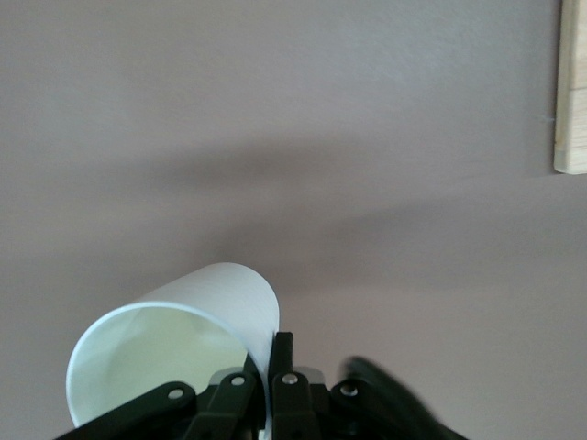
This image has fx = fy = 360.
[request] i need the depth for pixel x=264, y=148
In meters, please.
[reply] Roughly 0.260 meters.
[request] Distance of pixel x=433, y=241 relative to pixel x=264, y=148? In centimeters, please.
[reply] That's roughly 14.5 centimeters.
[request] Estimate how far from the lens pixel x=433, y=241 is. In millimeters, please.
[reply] It's 269 millimeters away.
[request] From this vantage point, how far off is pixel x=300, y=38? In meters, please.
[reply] Maybe 0.235 meters.
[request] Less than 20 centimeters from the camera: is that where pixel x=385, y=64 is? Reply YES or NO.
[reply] NO
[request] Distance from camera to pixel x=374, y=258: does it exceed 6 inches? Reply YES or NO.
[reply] YES
